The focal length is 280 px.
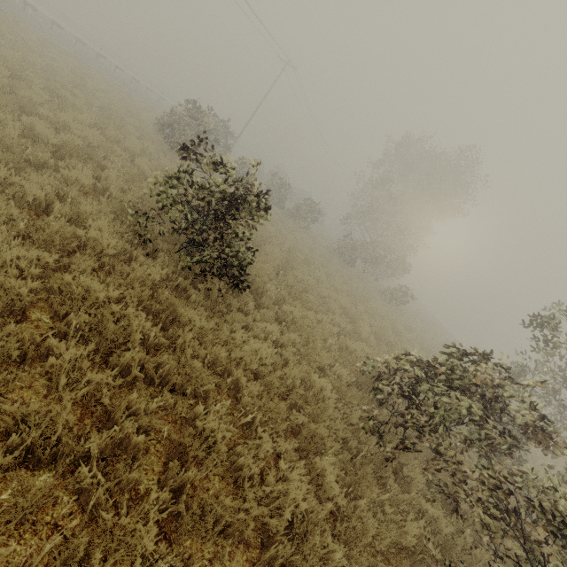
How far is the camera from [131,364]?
11.9 feet

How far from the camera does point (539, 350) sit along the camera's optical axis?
314 inches

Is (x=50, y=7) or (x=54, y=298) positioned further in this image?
(x=50, y=7)

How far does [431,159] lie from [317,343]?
24958 millimetres

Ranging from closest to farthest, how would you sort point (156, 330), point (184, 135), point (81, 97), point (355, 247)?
point (156, 330)
point (81, 97)
point (184, 135)
point (355, 247)

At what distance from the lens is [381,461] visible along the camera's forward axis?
547 cm

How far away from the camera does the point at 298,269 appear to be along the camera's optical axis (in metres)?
12.7

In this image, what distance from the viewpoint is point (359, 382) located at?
303 inches

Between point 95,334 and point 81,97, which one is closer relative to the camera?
point 95,334

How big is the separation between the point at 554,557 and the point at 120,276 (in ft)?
23.4

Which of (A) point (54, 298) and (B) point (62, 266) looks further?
(B) point (62, 266)

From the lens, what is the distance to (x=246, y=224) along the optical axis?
6.04 m

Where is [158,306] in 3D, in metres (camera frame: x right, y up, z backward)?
(-2.13, -0.40, -4.81)

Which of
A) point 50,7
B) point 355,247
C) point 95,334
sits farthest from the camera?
point 50,7

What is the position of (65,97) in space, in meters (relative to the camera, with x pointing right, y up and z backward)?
(-8.30, 7.05, -10.77)

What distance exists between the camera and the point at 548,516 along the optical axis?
14.1ft

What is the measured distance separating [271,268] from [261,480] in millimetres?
7437

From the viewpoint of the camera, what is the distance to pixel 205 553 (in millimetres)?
2807

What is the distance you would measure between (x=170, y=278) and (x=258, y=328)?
84.3 inches

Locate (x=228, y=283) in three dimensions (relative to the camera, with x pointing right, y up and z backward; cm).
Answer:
(-123, 1, -630)

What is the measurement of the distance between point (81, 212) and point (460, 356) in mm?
7870

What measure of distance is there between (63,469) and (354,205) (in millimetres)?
30171

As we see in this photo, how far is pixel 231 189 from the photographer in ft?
58.6
